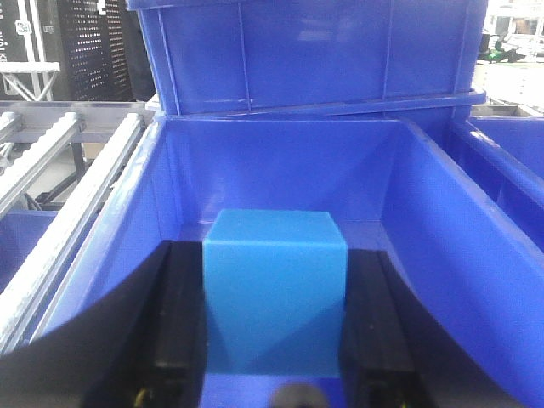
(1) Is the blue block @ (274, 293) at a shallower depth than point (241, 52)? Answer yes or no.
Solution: Yes.
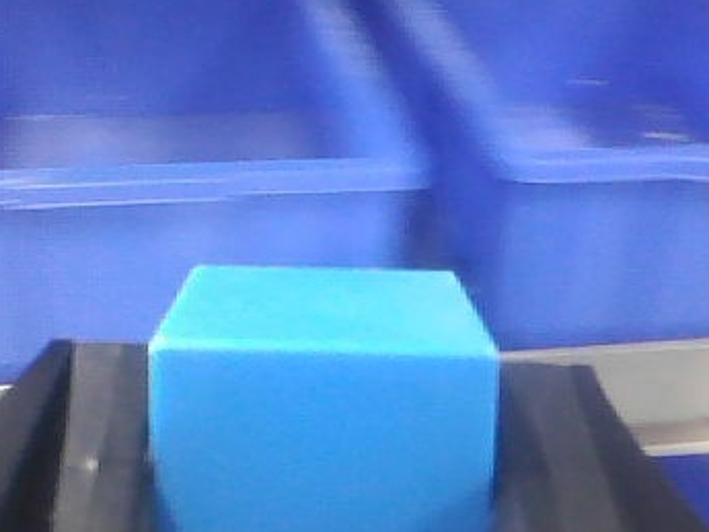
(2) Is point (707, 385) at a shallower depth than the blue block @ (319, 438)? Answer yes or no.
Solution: No.
